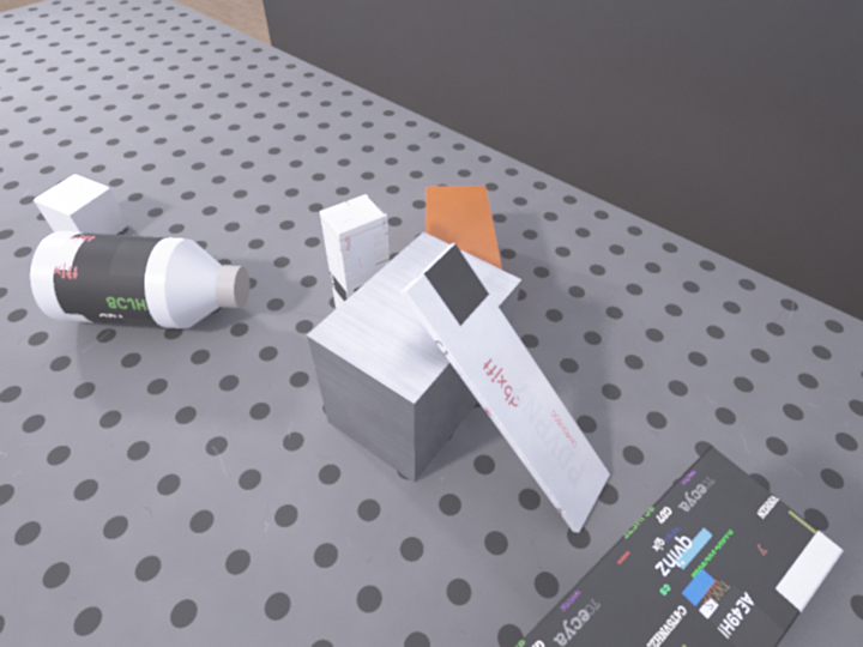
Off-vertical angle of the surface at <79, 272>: 53 degrees
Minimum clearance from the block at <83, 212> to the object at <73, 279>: 3.5cm
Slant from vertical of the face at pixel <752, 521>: 90 degrees
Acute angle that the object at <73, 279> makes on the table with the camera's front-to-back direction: 88 degrees
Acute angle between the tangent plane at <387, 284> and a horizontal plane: 0 degrees
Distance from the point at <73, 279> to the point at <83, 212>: 10.4cm
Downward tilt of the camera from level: 50 degrees
